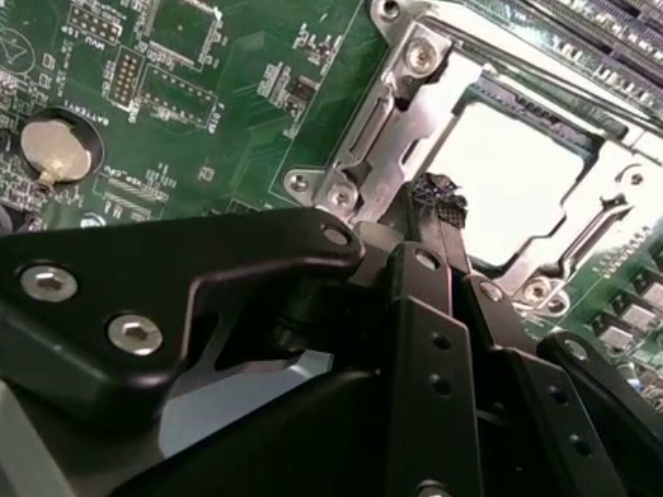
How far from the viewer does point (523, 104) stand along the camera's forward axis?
0.514ft

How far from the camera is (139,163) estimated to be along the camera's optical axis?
0.602 ft

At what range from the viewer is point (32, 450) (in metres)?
0.07

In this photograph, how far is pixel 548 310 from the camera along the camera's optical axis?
0.20m

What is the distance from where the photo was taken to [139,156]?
182 millimetres

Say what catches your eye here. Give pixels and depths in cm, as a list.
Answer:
- cpu cover (403, 98): 15.8 cm

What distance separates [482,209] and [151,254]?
0.354 feet

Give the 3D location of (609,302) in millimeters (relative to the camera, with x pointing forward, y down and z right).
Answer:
(193, 18, 93)

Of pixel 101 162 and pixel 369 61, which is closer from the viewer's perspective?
pixel 369 61

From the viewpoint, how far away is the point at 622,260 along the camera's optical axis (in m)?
0.18

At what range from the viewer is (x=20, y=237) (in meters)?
0.08

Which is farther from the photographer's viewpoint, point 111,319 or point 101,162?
point 101,162

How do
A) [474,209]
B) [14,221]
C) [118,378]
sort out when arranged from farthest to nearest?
[14,221] → [474,209] → [118,378]

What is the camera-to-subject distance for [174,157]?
18.1 centimetres

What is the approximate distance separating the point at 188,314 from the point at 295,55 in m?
0.10

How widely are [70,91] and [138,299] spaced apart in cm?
11.8

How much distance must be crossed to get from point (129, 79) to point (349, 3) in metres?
0.07

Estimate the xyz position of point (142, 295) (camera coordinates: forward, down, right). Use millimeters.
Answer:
(80, 6, -24)
